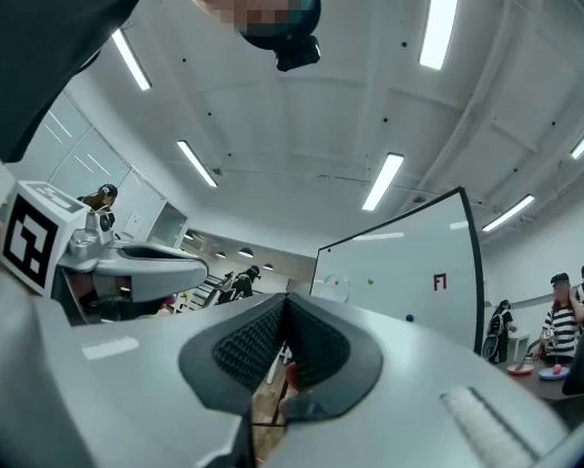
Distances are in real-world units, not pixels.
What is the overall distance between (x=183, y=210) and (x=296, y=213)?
330.7 cm

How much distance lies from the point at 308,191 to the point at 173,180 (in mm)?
3761

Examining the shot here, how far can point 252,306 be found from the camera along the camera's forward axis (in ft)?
0.29

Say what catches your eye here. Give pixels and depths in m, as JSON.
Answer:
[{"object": "whiteboard", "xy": [406, 284], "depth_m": 0.615}]

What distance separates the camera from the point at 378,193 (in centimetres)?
218.3

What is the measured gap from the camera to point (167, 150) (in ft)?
10.98

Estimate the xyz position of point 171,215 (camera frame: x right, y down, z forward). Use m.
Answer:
(-3.439, -0.437, 4.121)

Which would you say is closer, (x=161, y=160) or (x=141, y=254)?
(x=141, y=254)

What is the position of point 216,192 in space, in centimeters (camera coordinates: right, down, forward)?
(-234.6, -125.2, 479.6)

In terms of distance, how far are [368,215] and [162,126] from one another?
541.1 cm

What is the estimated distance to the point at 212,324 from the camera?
0.07m

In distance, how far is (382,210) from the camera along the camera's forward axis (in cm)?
356.1

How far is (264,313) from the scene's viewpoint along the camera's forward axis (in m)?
0.09

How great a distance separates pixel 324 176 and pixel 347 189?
2.237ft

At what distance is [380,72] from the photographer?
131.8 centimetres

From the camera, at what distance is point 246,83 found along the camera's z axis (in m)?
1.86

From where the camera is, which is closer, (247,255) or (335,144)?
(335,144)

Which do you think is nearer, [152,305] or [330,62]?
[152,305]
